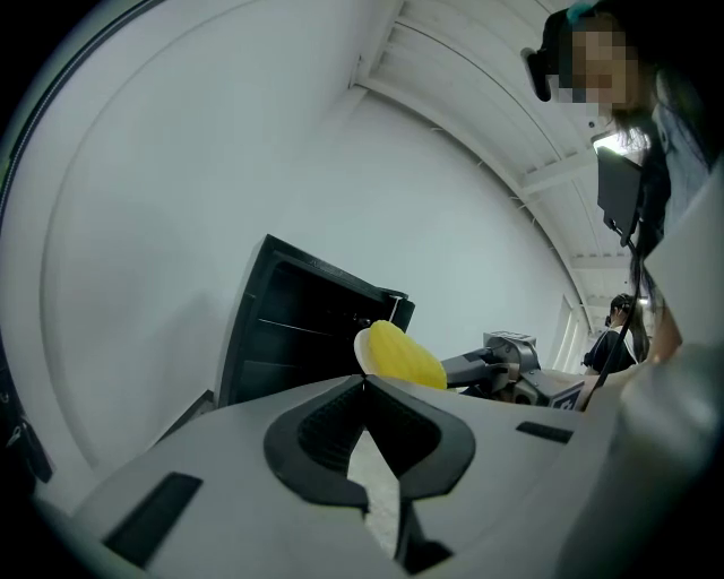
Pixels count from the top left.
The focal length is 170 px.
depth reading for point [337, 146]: 3.1 ft
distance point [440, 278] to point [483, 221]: 2.7 ft
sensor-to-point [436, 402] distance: 0.2 ft
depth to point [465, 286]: 4.3 ft
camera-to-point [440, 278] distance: 4.0 ft
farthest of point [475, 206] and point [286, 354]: point [475, 206]
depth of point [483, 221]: 4.5 ft
